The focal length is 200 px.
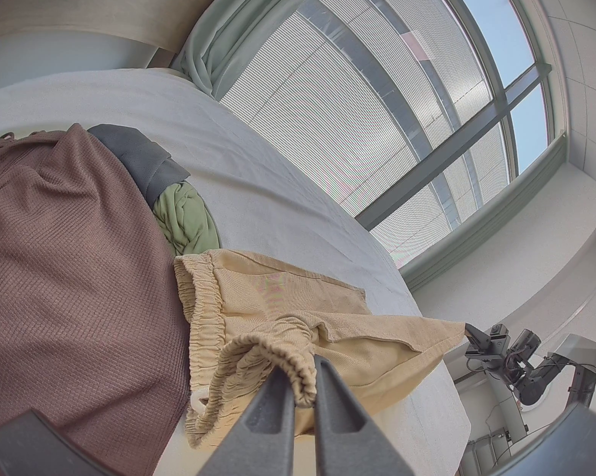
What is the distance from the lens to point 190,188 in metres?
0.23

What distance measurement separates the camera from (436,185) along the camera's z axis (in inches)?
53.37

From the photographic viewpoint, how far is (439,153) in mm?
1234

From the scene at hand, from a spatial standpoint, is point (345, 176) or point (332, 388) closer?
point (332, 388)

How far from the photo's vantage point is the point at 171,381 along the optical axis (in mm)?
101

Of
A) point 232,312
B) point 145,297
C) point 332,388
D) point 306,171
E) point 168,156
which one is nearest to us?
point 332,388

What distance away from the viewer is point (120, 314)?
0.10 m

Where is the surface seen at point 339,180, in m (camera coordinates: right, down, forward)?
(0.288, -0.408, 1.350)

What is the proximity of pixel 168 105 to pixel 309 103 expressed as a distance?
0.81 metres

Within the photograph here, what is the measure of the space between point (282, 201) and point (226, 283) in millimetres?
383

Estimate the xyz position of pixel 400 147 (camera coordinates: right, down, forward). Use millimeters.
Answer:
(712, -651, 1237)

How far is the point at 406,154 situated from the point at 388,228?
0.61 meters

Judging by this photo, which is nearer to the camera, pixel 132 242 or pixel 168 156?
pixel 132 242

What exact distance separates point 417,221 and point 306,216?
4.559 ft

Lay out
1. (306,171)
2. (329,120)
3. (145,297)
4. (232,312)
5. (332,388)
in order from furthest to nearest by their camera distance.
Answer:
1. (306,171)
2. (329,120)
3. (232,312)
4. (145,297)
5. (332,388)

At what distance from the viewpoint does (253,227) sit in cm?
36.0

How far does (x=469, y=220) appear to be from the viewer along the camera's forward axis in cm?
149.6

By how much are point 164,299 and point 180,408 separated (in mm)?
86

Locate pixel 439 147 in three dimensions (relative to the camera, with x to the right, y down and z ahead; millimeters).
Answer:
(1071, -718, 1249)

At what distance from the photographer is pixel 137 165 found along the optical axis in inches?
6.77

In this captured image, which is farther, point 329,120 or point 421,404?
point 329,120

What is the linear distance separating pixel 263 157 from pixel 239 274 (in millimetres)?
617

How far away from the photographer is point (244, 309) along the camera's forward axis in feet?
0.58
